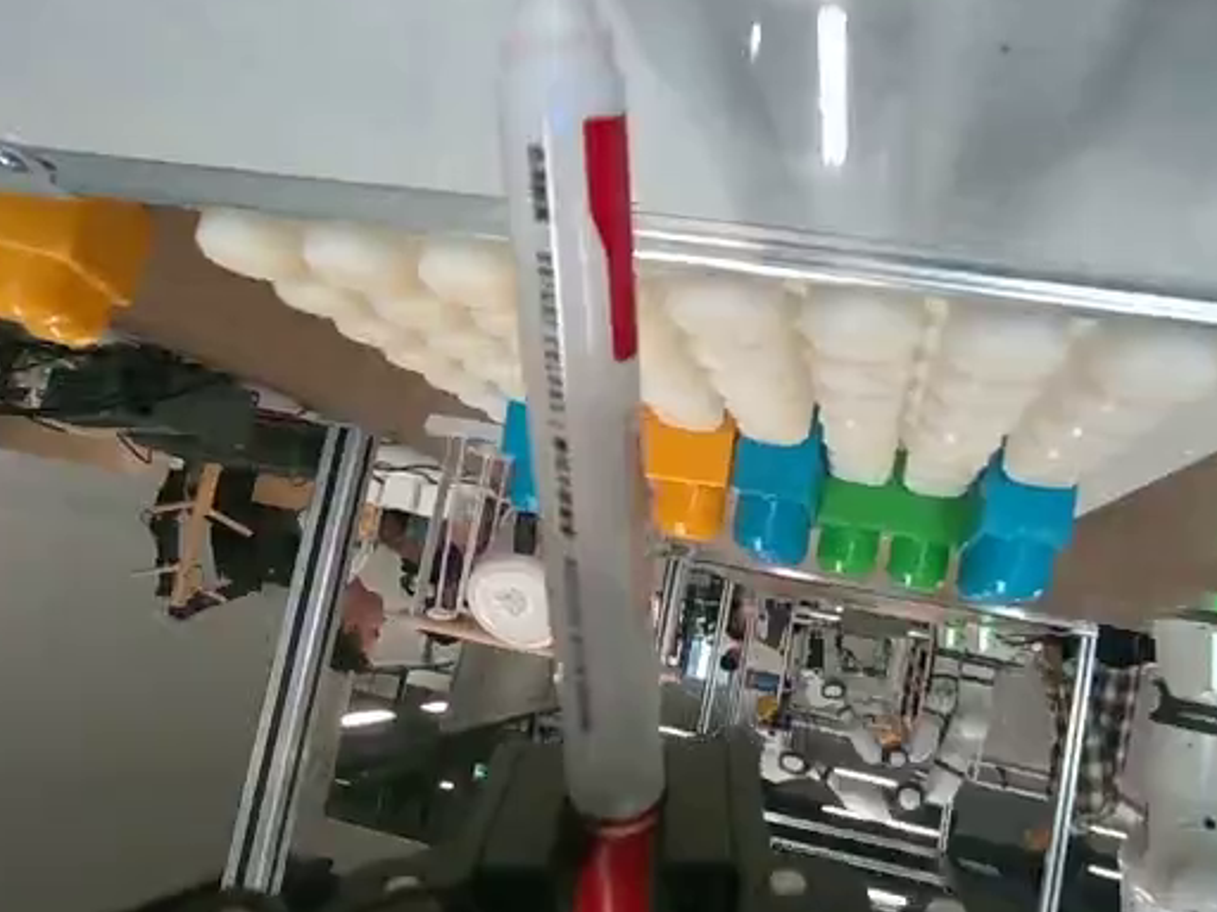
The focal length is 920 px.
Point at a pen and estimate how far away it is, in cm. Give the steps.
Position in the image: (576, 480)
Edge pixels: (534, 449), (639, 442)
Span in pixels = √((639 - 534)² + (449 - 442)²) = 105 px
True span ≈ 1.2 cm
Distance from the camera = focal length × true span / span in pixels = 920 × 1.2 / 105 = 10.5 cm
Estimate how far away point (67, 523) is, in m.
3.341
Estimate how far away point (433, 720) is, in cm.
499.3
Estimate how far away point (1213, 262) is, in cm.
15.8
